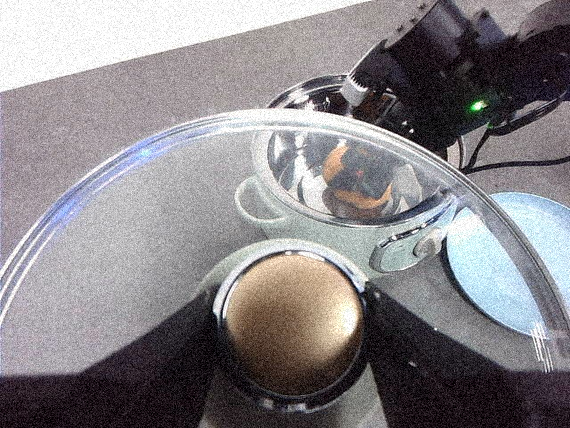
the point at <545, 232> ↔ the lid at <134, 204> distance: 56 cm
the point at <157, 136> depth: 17 cm
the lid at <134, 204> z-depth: 59 cm
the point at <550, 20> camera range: 27 cm
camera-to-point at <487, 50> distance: 30 cm
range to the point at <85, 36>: 72 cm
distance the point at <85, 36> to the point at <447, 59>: 67 cm
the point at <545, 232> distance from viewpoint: 53 cm
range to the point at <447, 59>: 31 cm
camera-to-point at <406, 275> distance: 51 cm
